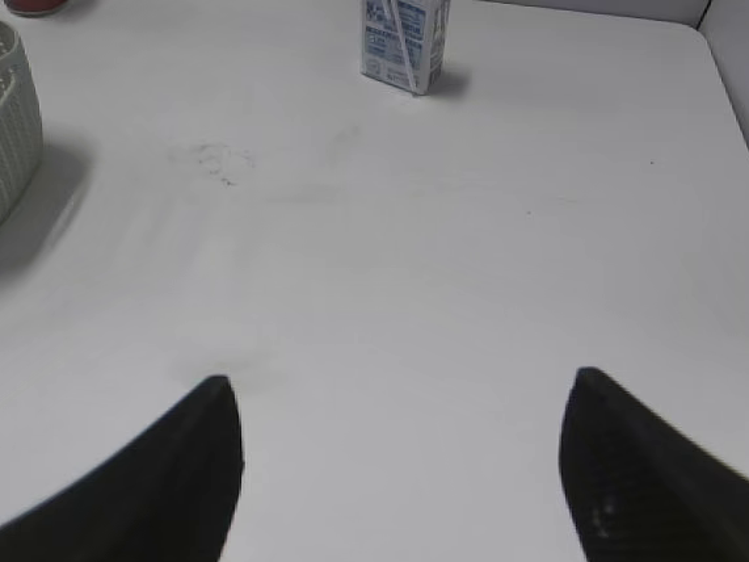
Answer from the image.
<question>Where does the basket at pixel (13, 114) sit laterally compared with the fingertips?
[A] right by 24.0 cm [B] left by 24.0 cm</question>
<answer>B</answer>
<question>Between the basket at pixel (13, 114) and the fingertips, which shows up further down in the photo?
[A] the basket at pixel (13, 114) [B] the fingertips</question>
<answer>B</answer>
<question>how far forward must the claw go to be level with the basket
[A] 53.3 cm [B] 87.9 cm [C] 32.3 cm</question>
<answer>C</answer>
